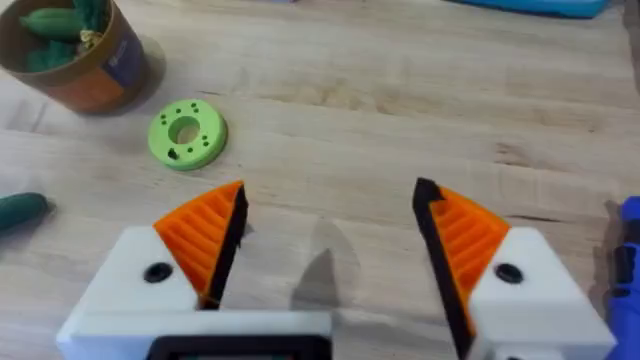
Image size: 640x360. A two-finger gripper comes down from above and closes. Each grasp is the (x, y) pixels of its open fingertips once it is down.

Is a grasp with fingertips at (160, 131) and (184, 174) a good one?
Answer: No

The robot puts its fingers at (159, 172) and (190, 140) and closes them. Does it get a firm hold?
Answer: Yes

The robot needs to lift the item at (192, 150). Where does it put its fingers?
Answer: [[152, 166], [188, 138]]

